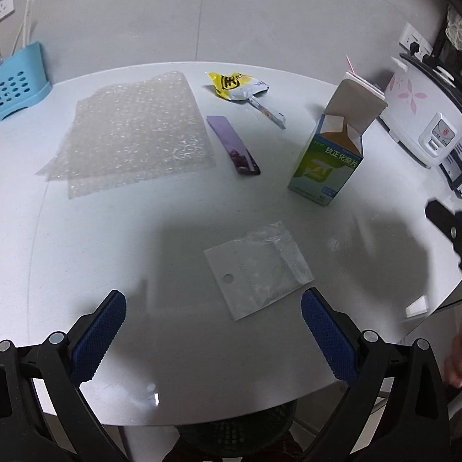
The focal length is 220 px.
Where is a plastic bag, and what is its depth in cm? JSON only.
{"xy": [258, 268], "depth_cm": 17.3}
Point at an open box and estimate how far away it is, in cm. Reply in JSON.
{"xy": [328, 160], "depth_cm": 16.3}
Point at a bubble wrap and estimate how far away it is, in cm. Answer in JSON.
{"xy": [136, 131], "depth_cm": 23.2}
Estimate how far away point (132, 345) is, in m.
0.14
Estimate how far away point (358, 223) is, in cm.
20.8
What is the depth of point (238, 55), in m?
0.35
